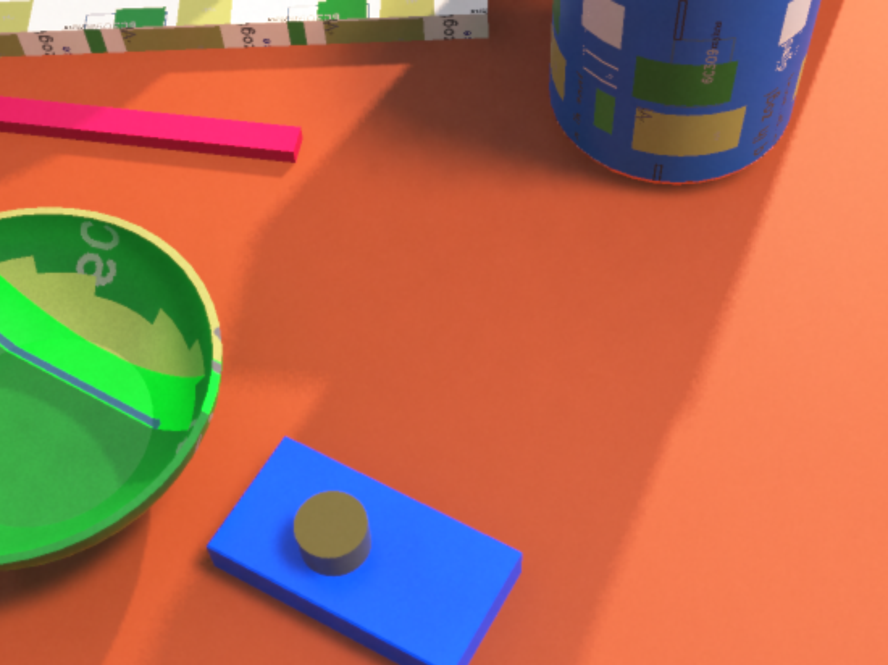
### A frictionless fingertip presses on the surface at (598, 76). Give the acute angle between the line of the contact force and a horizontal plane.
About 0°

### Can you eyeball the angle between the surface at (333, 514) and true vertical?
About 90°

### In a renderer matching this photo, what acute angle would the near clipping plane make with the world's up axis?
About 56°

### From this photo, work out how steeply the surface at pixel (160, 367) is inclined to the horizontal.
About 40°

